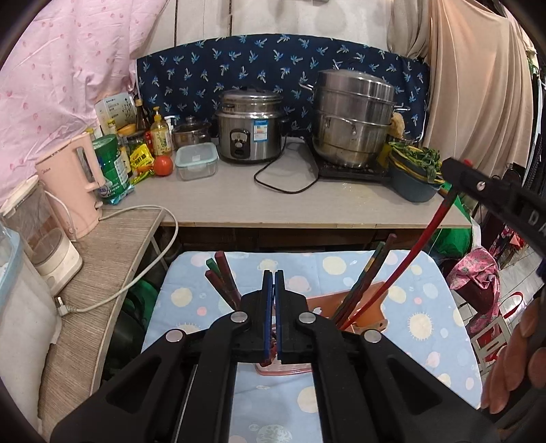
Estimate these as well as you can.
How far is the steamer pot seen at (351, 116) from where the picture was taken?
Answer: ~545 mm.
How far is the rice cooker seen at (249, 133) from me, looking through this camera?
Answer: ~655 mm.
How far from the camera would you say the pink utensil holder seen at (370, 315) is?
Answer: ~261 mm.
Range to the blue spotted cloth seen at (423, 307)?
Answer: ~347 mm.
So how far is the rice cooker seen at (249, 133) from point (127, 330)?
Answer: ~722 mm.
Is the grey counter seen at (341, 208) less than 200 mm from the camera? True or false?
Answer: False.
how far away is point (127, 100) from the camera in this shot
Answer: ~700 mm.
